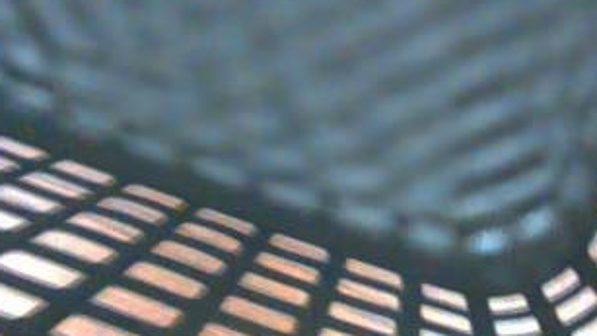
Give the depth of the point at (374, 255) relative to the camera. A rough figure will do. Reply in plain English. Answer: In camera coordinates, the point at (374, 255) has a depth of 31 centimeters.
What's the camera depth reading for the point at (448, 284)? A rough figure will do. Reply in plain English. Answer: The distance from the camera to the point at (448, 284) is 30 centimeters.
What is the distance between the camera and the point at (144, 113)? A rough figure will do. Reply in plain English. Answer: In this image, the depth of the point at (144, 113) is roughly 32 centimeters.
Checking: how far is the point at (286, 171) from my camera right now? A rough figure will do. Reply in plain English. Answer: The range from the camera to the point at (286, 171) is 31 centimeters.
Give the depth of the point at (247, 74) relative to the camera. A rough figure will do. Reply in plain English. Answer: The z-distance from the camera to the point at (247, 74) is 31 centimeters.
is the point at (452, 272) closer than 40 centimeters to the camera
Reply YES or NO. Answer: YES
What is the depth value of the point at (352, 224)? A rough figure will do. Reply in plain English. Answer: The depth at the point at (352, 224) is 31 centimeters.
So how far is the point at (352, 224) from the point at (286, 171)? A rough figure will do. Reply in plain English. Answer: The estimated distance from the point at (286, 171) to the point at (352, 224) is 4 centimeters.
